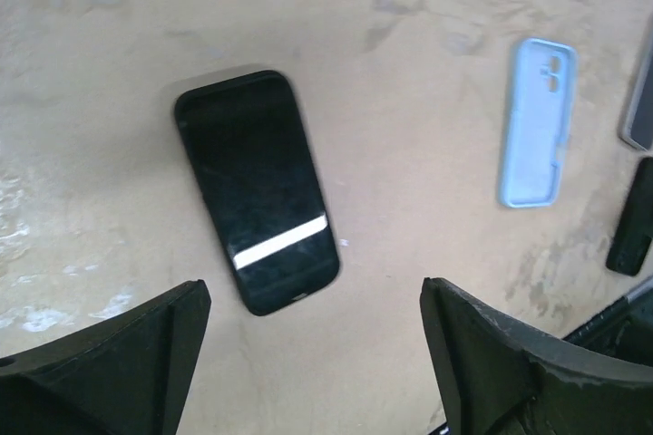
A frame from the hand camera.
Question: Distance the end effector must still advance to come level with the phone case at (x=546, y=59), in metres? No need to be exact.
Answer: 0.28

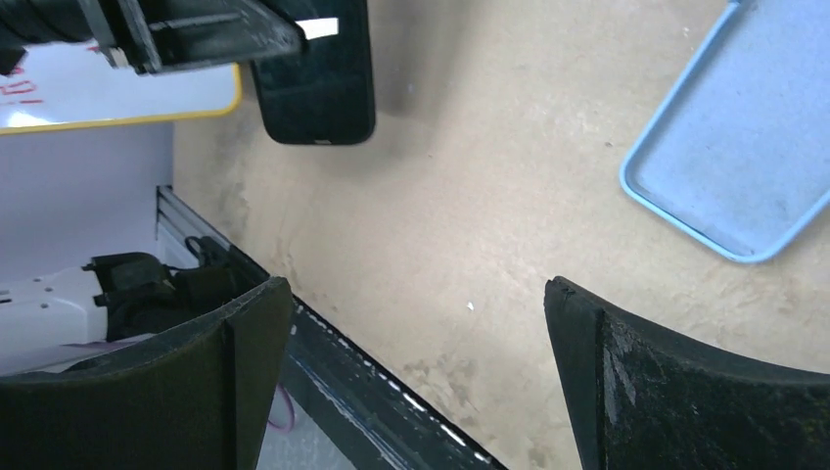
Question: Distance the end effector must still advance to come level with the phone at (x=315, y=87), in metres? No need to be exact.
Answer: 0.16

